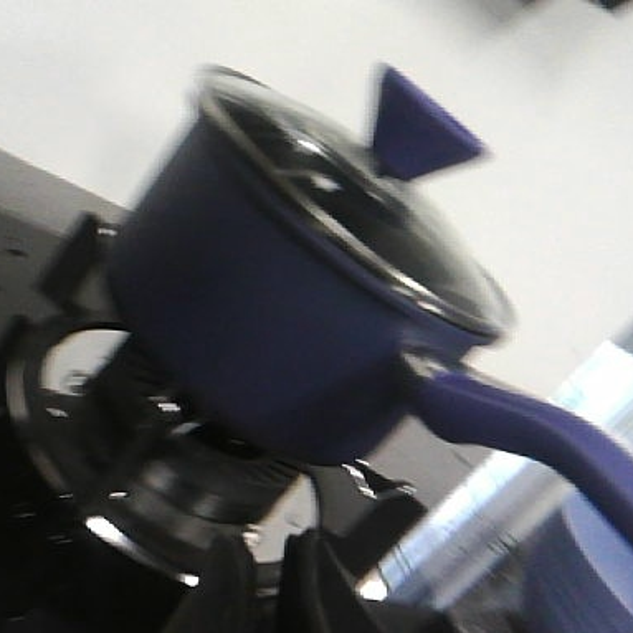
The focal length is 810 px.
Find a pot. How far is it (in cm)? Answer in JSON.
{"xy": [271, 323], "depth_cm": 28.8}
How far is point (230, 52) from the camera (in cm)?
55.6
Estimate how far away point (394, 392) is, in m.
0.30
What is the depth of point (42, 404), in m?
0.35
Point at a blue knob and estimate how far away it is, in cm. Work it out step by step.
Position in the image: (418, 131)
Opposite edges: (381, 173), (438, 105)
Span in pixels = √((438 - 381)² + (173 - 105)²) = 89 px
Actual span ≈ 3.6 cm
Distance from the camera = focal length · actual span / span in pixels = 810 · 3.6 / 89 = 32.8 cm
